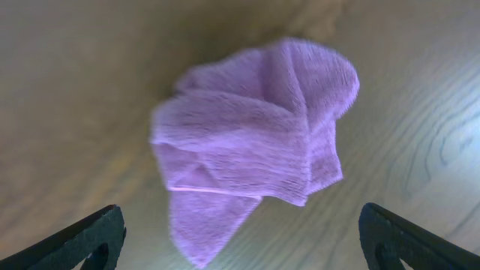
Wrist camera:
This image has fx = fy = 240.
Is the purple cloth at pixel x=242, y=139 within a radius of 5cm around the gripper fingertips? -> no
